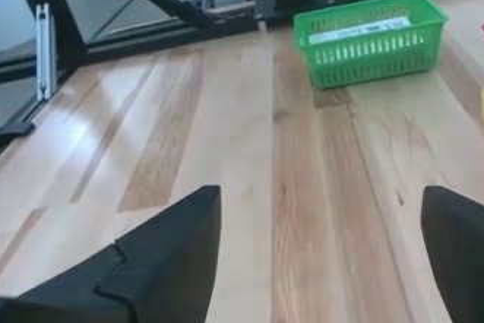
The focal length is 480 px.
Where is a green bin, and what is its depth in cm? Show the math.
Pixel: (366, 40)
Endpoints: (302, 53), (443, 25)
Size in the image = sqrt((443 - 302)^2 + (53 - 25)^2) = 144 px
Real size: about 14.1 cm
Distance from the camera = focal length * real size / size in the image = 480 * 14.1 / 144 = 47.0 cm
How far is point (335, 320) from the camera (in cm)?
26.3
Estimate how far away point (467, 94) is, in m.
0.442
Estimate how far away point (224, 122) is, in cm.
49.5
